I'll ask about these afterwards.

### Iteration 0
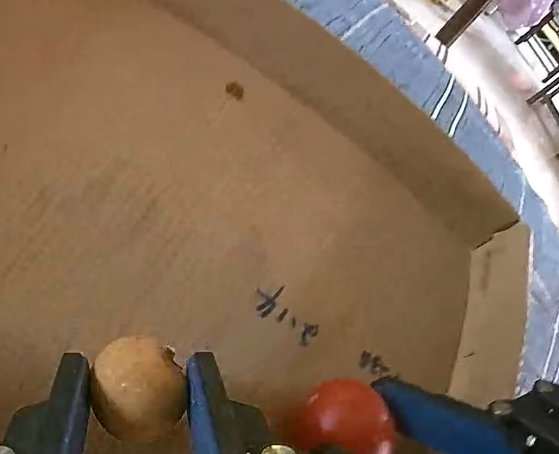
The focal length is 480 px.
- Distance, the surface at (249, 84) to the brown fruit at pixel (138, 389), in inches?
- roughly 6.0 in
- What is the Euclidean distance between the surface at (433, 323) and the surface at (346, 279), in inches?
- Close to 2.2 in.

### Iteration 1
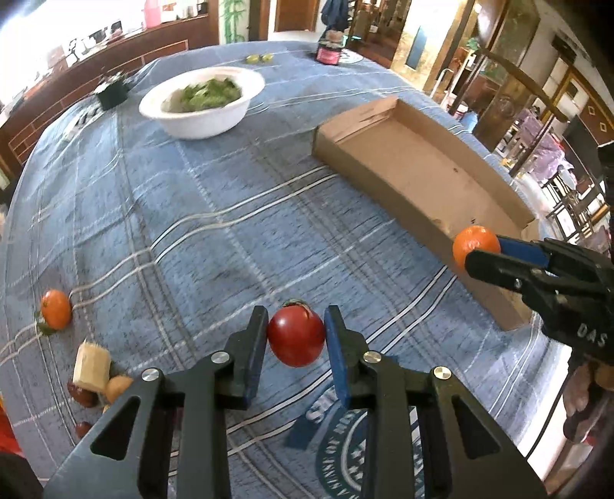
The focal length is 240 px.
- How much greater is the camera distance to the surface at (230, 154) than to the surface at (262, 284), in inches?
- Around 2.5 in deeper.

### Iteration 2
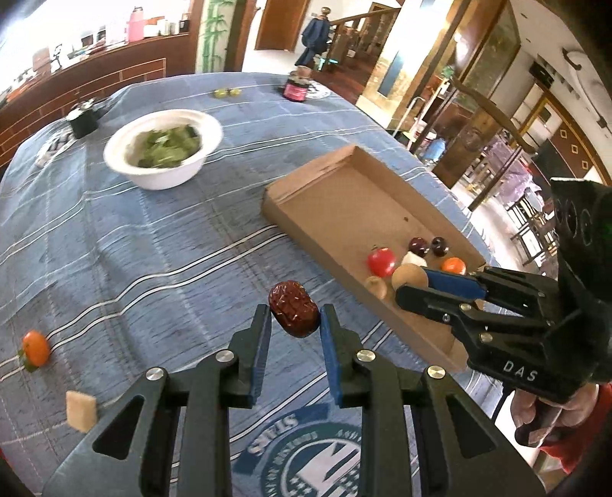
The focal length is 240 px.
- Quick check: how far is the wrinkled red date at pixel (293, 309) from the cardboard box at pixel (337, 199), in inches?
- I get 9.0 in.
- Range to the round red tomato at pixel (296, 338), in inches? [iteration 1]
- The depth is 4.3 in.

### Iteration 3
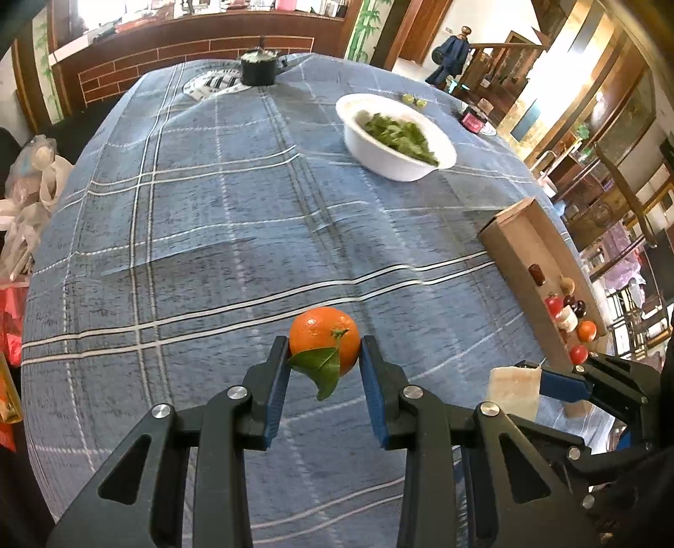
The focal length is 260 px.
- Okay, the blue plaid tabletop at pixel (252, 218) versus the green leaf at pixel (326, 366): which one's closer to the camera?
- Pretty sure it's the green leaf.
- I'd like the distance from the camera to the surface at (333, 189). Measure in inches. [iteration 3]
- 9.5 in or so.
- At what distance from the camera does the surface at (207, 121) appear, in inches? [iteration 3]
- I'd say 10.1 in.
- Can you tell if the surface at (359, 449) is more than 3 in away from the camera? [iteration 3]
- yes
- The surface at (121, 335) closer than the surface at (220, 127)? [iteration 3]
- yes
